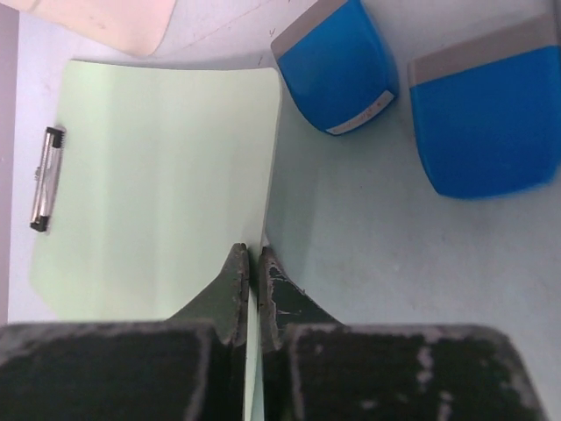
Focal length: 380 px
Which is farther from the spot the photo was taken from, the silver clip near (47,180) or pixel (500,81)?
Comparing the silver clip near (47,180) with pixel (500,81), the object at greater depth is the silver clip near (47,180).
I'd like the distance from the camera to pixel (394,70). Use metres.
Pixel (394,70) lies at roughly 0.157 m from the camera.
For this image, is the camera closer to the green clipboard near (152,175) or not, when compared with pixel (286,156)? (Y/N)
N
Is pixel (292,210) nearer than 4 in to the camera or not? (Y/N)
N
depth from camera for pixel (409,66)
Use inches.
From where the picture was taken, pixel (409,66) is about 5.5 in away.
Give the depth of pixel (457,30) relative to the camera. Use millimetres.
Pixel (457,30) appears at a camera distance of 148 mm.
